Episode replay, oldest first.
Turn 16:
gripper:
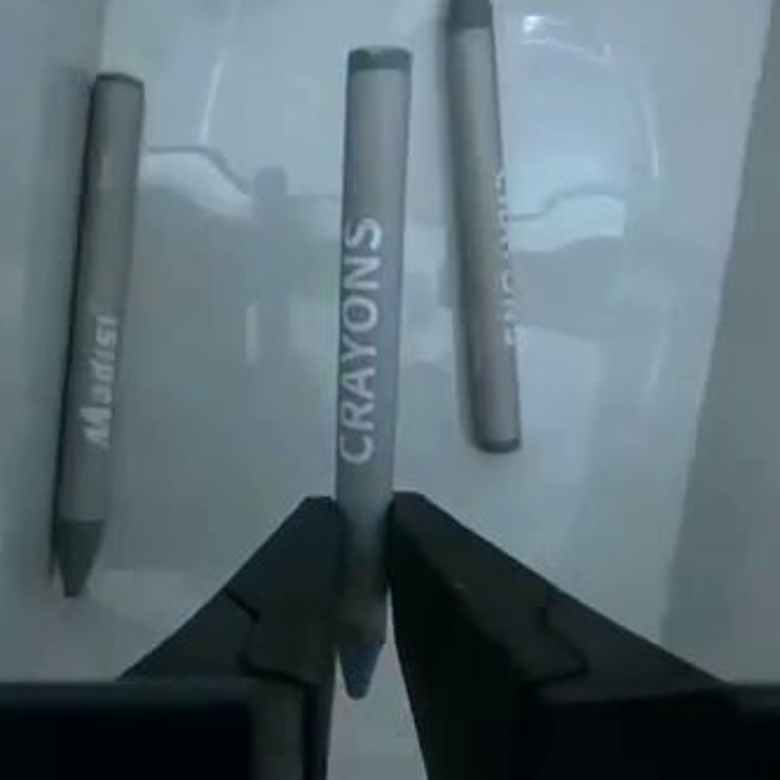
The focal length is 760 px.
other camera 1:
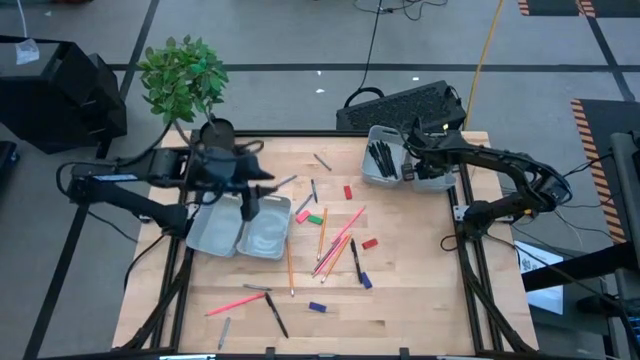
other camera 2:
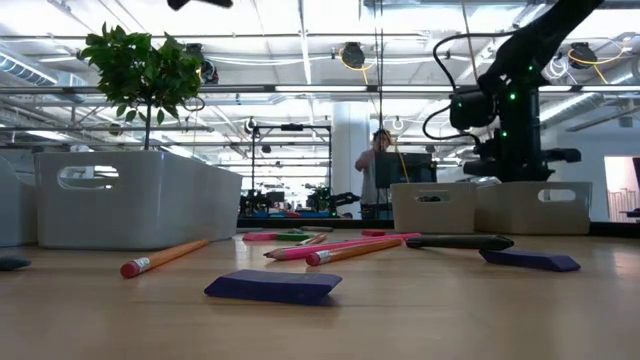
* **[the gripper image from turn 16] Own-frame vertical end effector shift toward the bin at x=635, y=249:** Up.
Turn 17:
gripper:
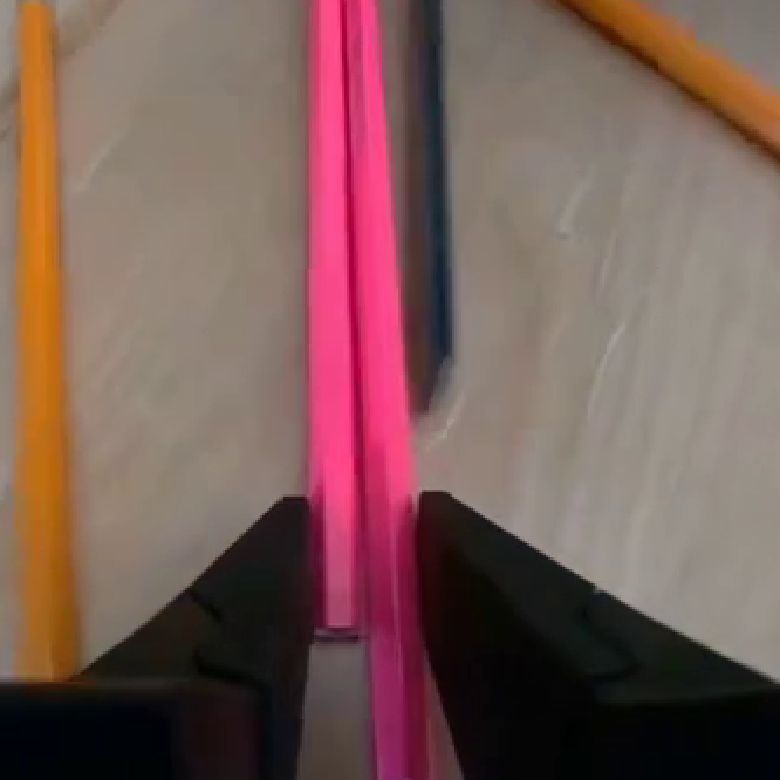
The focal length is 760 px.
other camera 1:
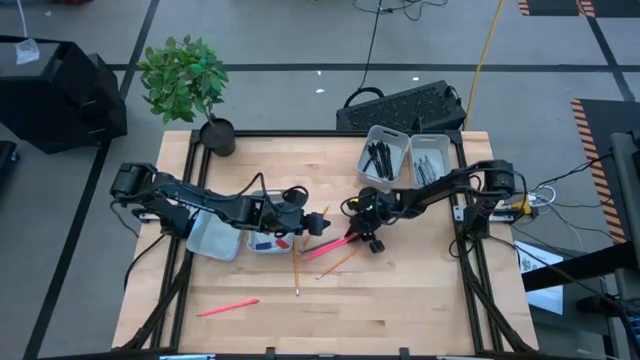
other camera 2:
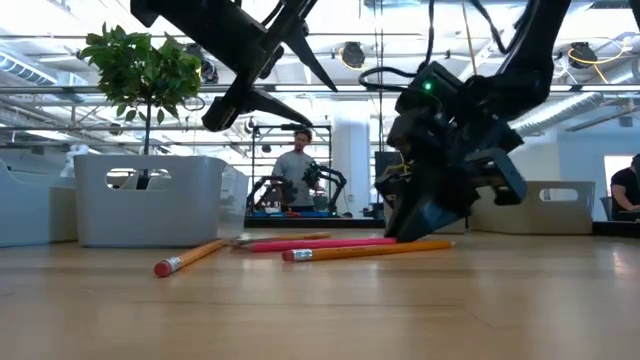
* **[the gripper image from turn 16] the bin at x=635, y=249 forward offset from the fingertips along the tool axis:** 5.4 cm.
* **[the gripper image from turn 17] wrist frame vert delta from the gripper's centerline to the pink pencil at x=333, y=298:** Up 2.7 cm.
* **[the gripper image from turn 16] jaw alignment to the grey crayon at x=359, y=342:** Left 0.2 cm, up 2.9 cm.
